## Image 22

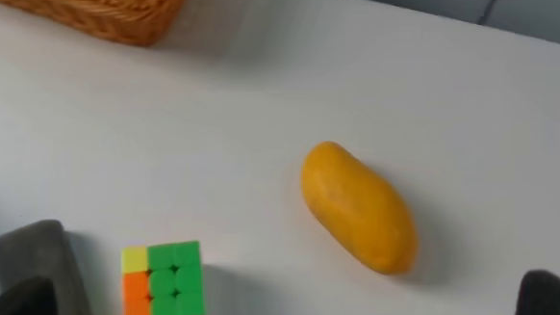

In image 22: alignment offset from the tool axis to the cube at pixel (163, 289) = Left by 68 millimeters / down by 172 millimeters
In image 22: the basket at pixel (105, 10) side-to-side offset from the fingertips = Left by 124 millimeters
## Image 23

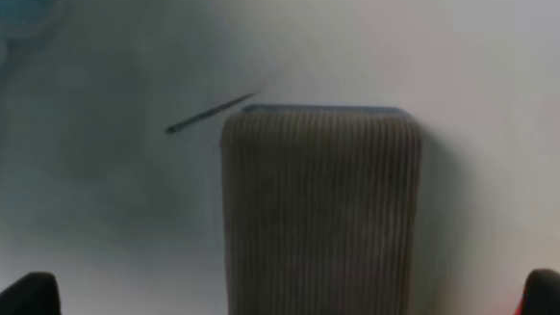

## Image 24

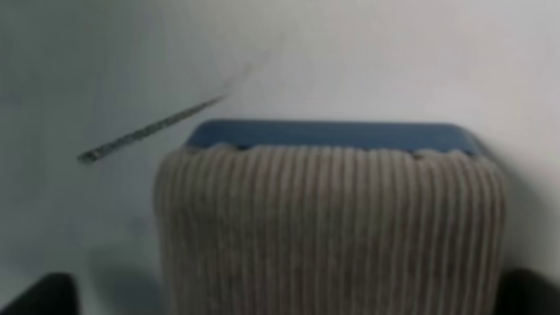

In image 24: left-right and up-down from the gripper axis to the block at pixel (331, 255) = Right by 7 millimeters / up by 19 millimeters
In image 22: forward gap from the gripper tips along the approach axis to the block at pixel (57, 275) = 264 millimeters
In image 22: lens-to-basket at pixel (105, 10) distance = 476 millimeters
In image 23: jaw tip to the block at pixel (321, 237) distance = 52 millimeters
